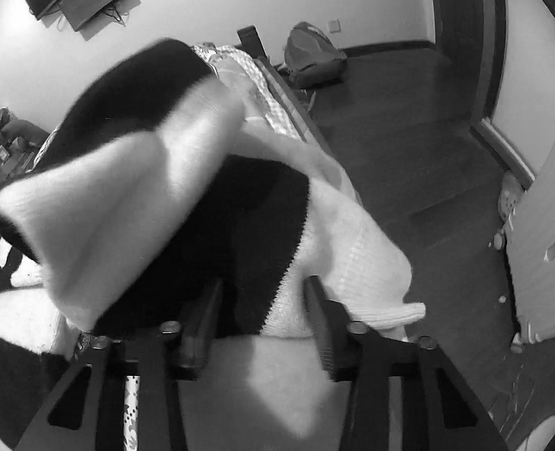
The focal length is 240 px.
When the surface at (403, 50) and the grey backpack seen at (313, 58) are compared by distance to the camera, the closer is the grey backpack seen at (313, 58).
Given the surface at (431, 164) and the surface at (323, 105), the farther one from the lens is the surface at (323, 105).
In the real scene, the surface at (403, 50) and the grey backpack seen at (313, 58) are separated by 999 millimetres, point to point.
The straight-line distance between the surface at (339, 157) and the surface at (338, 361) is 864 millimetres.
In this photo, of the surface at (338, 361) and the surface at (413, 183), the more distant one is the surface at (413, 183).
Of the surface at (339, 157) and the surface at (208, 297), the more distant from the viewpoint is the surface at (339, 157).
